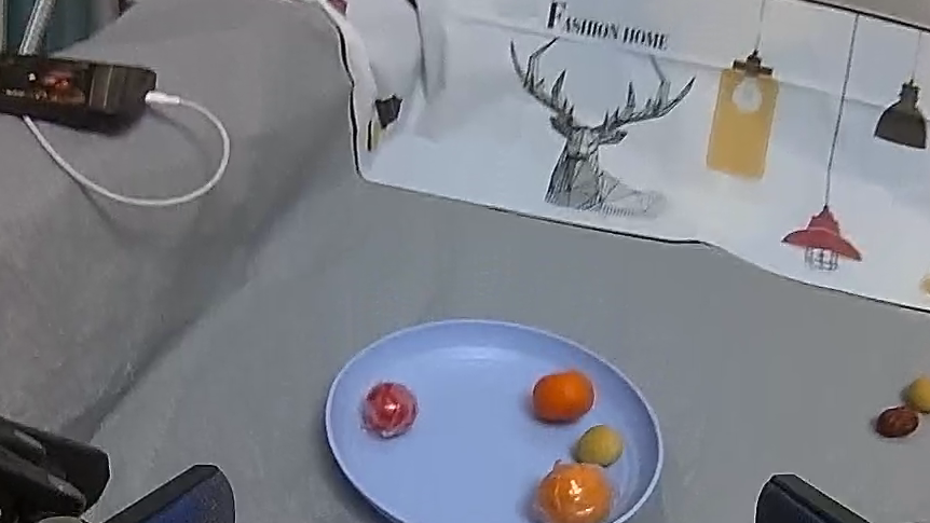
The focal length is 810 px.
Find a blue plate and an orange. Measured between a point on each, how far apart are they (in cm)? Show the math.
Blue plate: pixel (452, 481), depth ≈ 45.4 cm
Orange: pixel (572, 500), depth ≈ 41.8 cm
Difference in the image plane ≈ 6.5 cm
Depth difference = 45.4 − 41.8 = 3.6 cm
Distance = √(difference in the image plane² + depth difference²) = √(6.5² + 3.6²) = 7.4 cm
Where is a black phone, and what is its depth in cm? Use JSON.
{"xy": [45, 87], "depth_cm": 44.8}
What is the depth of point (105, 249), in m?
0.436
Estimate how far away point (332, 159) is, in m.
0.708
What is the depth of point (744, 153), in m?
0.780
